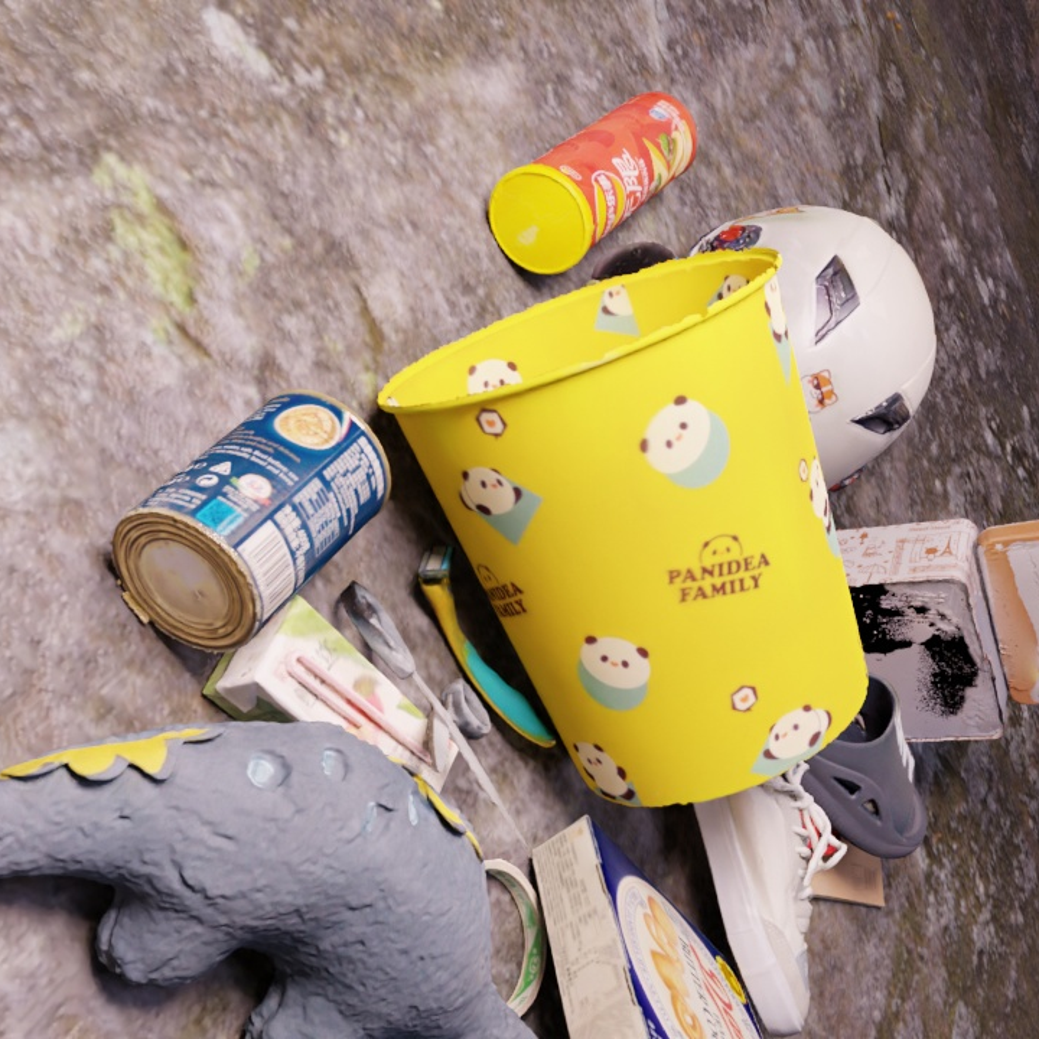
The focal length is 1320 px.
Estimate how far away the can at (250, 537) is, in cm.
59.9
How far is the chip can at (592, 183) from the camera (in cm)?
93.1
